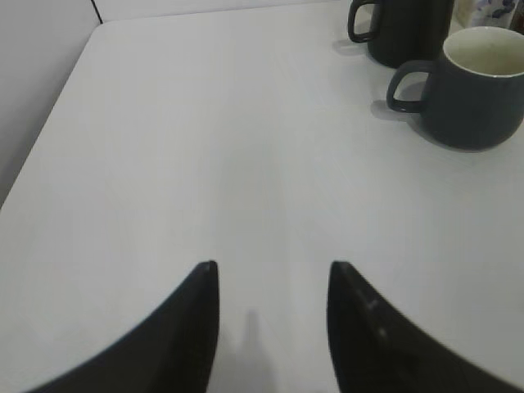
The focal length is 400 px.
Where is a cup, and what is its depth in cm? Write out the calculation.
Position in the image: (470, 108)
Edge pixels: (455, 33), (455, 146)
Apparent span = 146 − 33 = 113 px
Actual span ≈ 10.3 cm
Depth = focal length × actual span ÷ apparent span = 400 × 10.3 ÷ 113 = 36.5 cm
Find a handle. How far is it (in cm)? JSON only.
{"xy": [415, 65], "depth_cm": 37.0}
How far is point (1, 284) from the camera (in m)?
0.330
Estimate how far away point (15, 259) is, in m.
0.345
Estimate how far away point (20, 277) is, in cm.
33.3
